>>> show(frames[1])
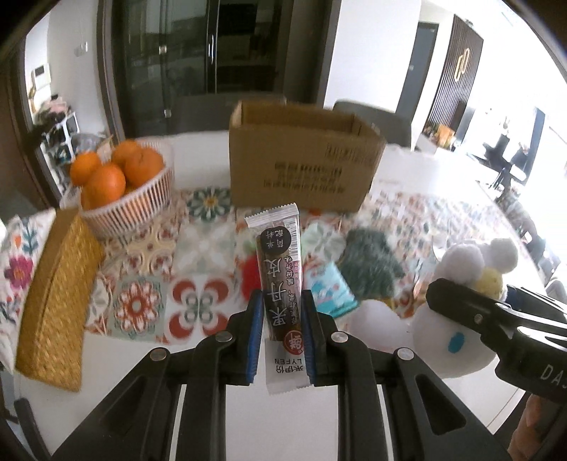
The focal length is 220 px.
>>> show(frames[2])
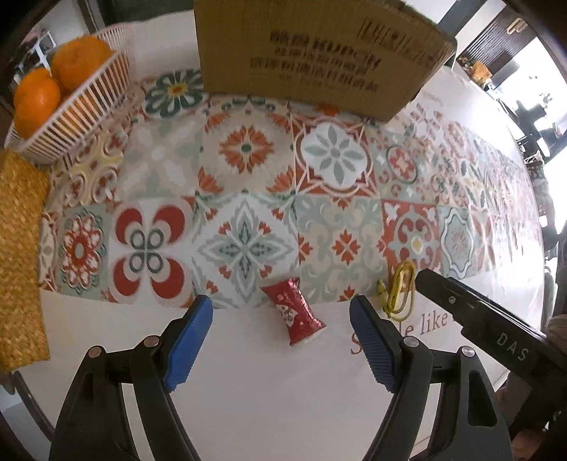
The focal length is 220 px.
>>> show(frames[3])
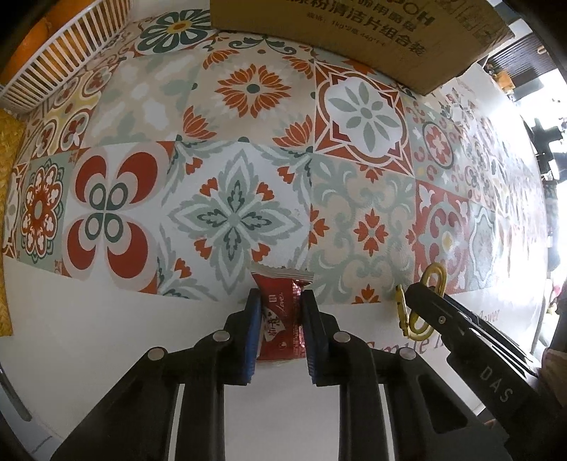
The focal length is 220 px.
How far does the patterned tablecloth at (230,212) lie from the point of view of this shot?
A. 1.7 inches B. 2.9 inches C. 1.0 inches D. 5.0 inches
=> D.
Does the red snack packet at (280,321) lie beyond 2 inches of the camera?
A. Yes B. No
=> A.
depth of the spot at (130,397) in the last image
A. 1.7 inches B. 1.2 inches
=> A.
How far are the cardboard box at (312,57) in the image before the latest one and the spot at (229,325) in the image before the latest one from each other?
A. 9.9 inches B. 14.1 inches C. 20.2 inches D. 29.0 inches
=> A.
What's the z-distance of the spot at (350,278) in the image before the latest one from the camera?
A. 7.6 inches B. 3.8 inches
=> A.
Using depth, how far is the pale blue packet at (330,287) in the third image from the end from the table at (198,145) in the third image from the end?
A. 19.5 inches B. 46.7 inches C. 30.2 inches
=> A.
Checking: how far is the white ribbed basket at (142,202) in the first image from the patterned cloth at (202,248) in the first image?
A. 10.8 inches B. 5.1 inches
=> B.
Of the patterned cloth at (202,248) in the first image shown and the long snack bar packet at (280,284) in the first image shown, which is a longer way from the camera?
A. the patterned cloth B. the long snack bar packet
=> A.
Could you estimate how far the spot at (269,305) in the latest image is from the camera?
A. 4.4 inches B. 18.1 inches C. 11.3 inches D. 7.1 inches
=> A.
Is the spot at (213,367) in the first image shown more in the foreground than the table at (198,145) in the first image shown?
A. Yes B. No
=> A.
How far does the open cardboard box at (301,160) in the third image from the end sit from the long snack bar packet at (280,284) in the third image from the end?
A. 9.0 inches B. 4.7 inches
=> A.
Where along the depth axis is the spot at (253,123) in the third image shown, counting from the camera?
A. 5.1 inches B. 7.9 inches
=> A.
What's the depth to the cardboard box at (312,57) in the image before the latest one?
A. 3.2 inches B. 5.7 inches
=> B.
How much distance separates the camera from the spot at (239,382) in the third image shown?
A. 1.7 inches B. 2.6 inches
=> B.
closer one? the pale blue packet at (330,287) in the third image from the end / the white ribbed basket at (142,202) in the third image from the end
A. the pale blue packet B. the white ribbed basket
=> A.
